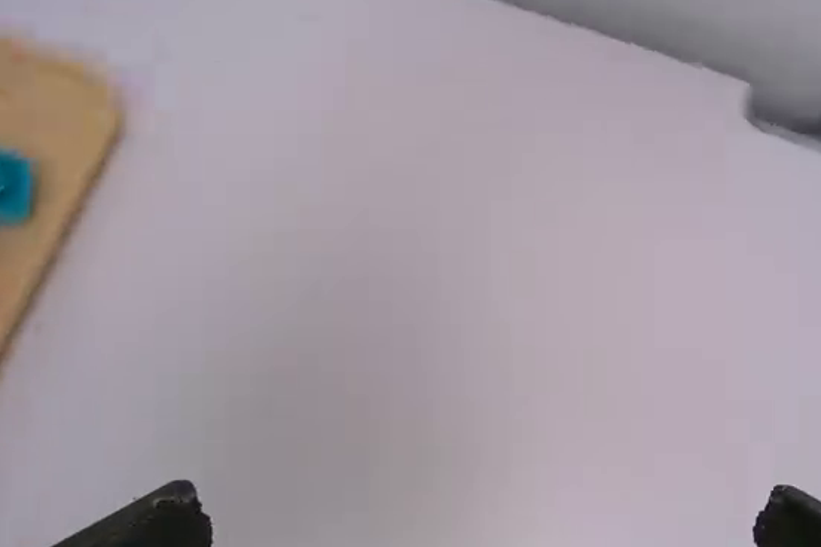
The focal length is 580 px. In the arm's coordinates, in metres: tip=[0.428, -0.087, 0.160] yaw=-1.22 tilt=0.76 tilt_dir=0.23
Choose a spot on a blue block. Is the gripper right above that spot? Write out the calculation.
Blue block: pixel (5, 186)
Spot straight below the gripper: (433, 493)
Offset right in the picture ≈ -0.208 m
Offset up in the picture ≈ 0.139 m
Picture right, in the arm's axes = (cos(yaw), sin(yaw)) = (cos(-1.22), sin(-1.22)) = (0.344, -0.939)
Picture up, in the arm's axes = (-sin(yaw), cos(yaw)) = (0.939, 0.344)
Move = offset right * picture right + offset up * picture up = -0.208 * (0.344, -0.939) + 0.139 * (0.939, 0.344) = (0.059, 0.243) m
Target = tip + move = (0.428, -0.087) + (0.059, 0.243) = (0.487, 0.156) m
Distance to move = sqrt(0.059^2 + 0.243^2) = 0.250 m
Lined up (within 0.02 m)? 0.250 >= 0.02, so no
